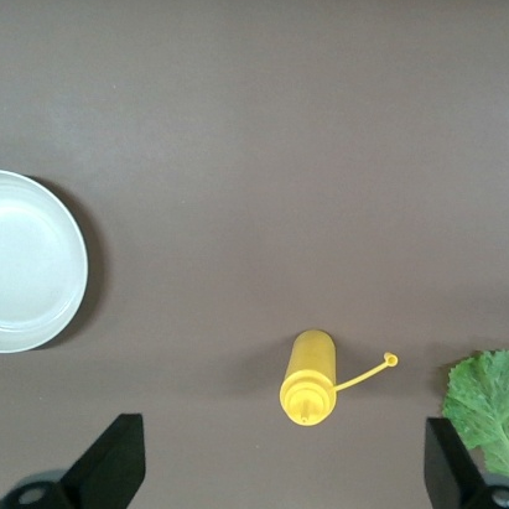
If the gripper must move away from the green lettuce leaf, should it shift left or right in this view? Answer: left
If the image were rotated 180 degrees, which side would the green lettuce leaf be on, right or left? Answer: left
